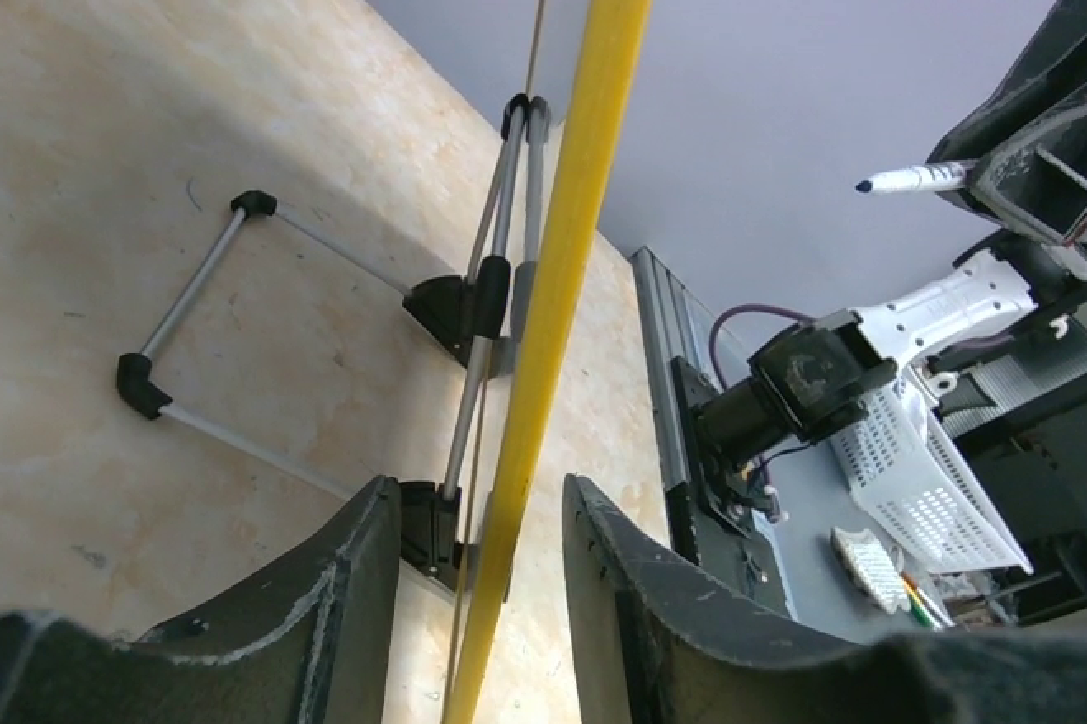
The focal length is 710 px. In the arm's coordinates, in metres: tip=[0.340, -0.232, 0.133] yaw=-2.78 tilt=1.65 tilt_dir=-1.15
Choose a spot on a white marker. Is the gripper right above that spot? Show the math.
White marker: at (937, 177)
Spot straight below the gripper: (229, 686)
Gap right in the picture ≈ 0.134 m
Gap up in the picture ≈ 0.147 m
Picture right, in the arm's axes = (cos(yaw), sin(yaw)) = (cos(-2.78), sin(-2.78)) = (-0.935, -0.354)
Picture up, in the arm's axes = (-sin(yaw), cos(yaw)) = (0.354, -0.935)
Move = gap right × picture right + gap up × picture up = 0.134 × (-0.935, -0.354) + 0.147 × (0.354, -0.935) = (-0.073, -0.185) m
New position = tip + move = (0.340, -0.232) + (-0.073, -0.185) = (0.267, -0.417) m
Distance to move = √((-0.073)² + (-0.185)²) = 0.199 m
Lined up (within 0.02 m)? 0.199 ≥ 0.02, so no
